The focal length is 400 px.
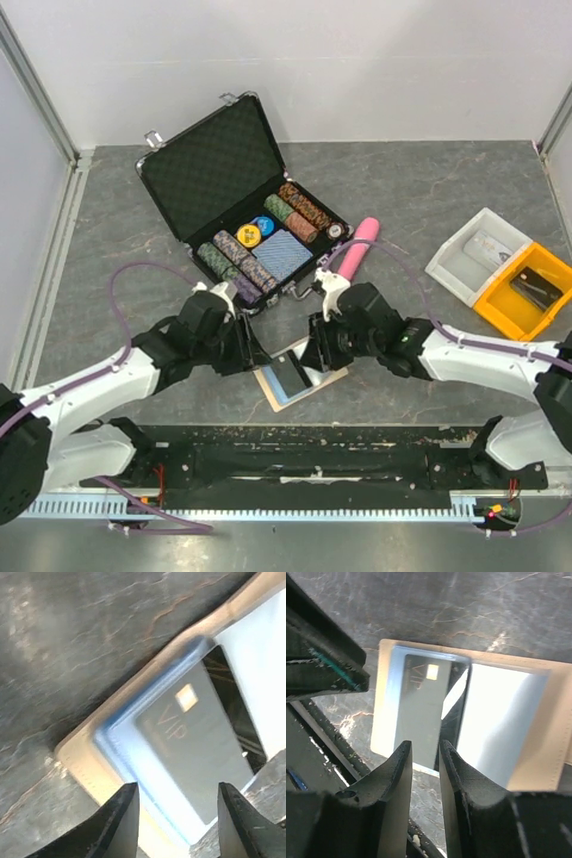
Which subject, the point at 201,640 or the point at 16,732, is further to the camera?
the point at 201,640

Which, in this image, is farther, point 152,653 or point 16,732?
point 152,653

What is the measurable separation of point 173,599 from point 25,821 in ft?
0.369

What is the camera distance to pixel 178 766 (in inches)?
7.40

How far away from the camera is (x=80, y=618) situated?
0.155 m

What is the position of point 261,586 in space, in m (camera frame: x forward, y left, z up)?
(0.193, -0.058, 0.063)

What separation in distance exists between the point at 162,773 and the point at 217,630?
0.234 feet

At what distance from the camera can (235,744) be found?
20.5 centimetres

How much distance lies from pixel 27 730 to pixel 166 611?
0.075 m

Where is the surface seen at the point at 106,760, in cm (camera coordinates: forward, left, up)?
(17.0, 1.5, -1.9)

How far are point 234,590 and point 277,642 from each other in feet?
0.105

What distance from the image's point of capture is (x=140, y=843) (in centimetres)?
20.4

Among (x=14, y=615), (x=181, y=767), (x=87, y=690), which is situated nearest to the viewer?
(x=14, y=615)

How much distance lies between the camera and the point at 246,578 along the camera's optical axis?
192 mm

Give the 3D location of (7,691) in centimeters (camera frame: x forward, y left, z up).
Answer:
(14.9, 4.8, 0.8)

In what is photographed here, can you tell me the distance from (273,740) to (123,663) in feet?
0.341

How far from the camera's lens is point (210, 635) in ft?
0.599

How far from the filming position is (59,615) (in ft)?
0.495

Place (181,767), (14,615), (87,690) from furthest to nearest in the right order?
(181,767) > (87,690) > (14,615)

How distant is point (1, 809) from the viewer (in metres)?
0.161

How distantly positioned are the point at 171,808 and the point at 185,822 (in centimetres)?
1.6

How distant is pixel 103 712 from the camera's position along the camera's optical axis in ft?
0.551

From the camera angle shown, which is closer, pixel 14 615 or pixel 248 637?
pixel 14 615
